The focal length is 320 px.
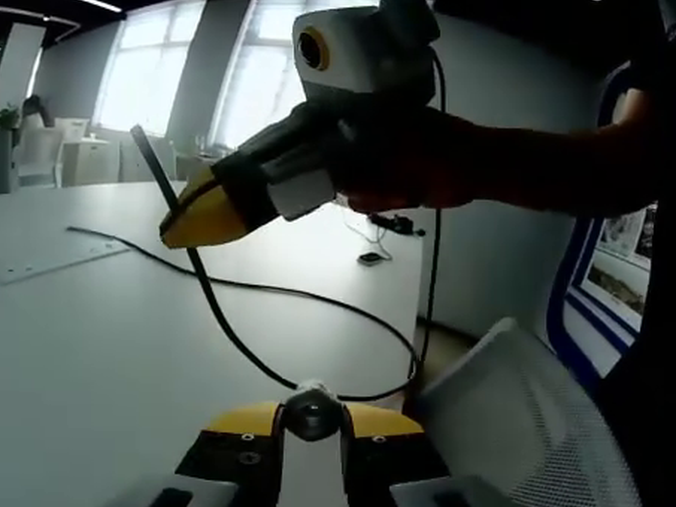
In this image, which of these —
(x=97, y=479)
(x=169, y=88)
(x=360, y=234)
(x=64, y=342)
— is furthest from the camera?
(x=169, y=88)

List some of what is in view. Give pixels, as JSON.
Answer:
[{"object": "little cable gland", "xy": [312, 413]}]

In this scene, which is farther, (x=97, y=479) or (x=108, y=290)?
(x=108, y=290)

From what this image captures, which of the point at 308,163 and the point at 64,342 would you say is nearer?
the point at 308,163

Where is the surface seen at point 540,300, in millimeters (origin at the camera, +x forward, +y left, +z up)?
(2110, -1618, -354)

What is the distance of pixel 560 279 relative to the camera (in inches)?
73.08

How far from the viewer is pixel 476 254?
2.233 metres

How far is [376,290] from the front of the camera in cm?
76.2

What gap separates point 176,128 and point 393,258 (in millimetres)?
2938

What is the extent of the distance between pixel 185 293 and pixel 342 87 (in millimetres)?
437

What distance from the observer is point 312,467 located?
245 millimetres

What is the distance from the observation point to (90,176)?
2613 millimetres

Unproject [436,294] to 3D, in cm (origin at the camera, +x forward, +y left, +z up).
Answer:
(240.2, -78.3, -31.9)

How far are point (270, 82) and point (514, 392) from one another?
298.2cm

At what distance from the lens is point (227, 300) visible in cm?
49.7

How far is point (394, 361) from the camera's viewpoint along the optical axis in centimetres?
47.2

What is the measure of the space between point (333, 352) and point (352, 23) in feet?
1.369

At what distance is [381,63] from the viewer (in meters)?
0.133
